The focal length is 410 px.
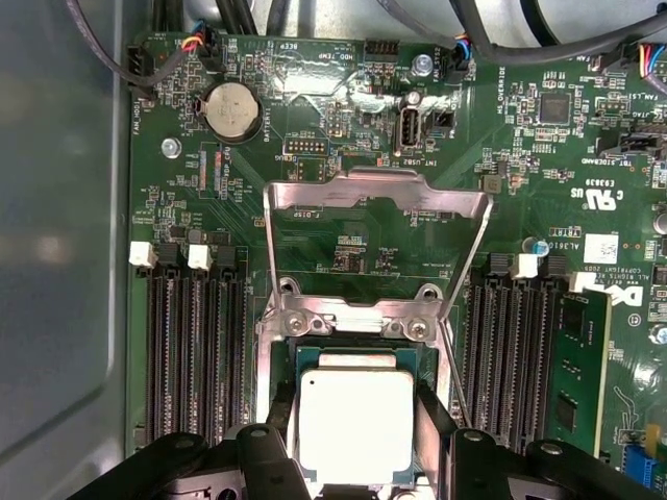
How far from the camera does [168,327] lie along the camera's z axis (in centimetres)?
16.0

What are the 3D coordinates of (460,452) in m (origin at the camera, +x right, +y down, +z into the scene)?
(0.030, 0.045, 0.095)

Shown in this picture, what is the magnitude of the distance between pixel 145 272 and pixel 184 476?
0.264ft

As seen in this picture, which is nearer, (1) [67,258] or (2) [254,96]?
(1) [67,258]

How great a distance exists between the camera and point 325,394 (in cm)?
15.5

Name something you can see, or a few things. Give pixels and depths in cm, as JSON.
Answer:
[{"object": "small flat grey-tan square cpu", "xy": [356, 429], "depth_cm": 15.5}, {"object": "silver metal-framed socket", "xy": [354, 313], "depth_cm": 15.6}]

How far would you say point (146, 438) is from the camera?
16.3cm

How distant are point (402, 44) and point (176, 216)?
0.358 ft

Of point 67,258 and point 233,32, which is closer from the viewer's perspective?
point 67,258

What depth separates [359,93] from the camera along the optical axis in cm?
15.8

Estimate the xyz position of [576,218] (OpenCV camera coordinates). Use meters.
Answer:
(0.096, -0.016, 0.160)

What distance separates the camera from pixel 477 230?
15.9cm

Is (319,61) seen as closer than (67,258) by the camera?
No

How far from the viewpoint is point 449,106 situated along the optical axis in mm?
158

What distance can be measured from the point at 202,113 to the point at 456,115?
0.096m

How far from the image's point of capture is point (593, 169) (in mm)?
159

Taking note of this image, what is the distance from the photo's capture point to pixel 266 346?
16.2 cm

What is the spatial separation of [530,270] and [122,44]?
0.169 metres
